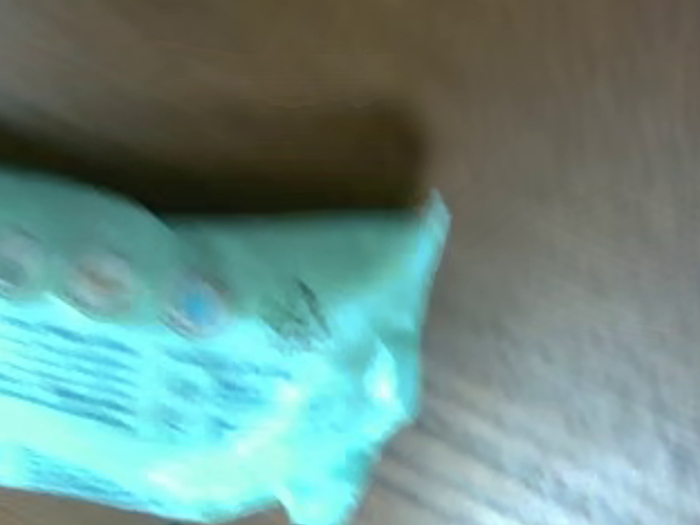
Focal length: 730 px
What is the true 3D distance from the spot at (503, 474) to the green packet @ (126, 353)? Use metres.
0.090 m

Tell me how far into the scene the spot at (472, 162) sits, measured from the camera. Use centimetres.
14.0 cm

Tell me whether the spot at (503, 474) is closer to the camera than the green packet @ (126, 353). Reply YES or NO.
NO

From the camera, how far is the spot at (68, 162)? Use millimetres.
147 mm

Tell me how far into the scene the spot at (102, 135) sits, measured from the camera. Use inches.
5.7 in

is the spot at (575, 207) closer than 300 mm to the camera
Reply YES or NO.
YES

